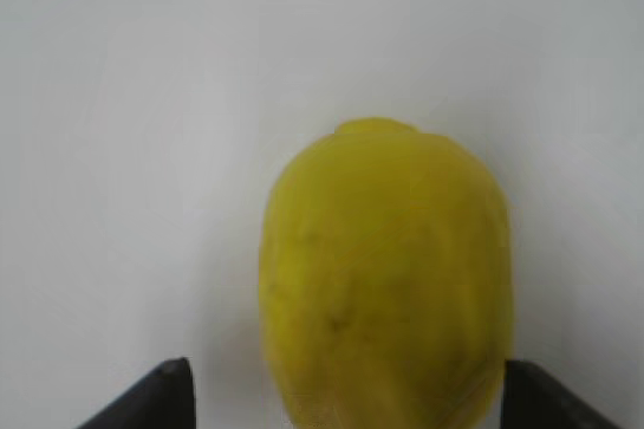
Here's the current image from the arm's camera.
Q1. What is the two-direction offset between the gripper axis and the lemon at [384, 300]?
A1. Right by 6 millimetres and up by 29 millimetres.

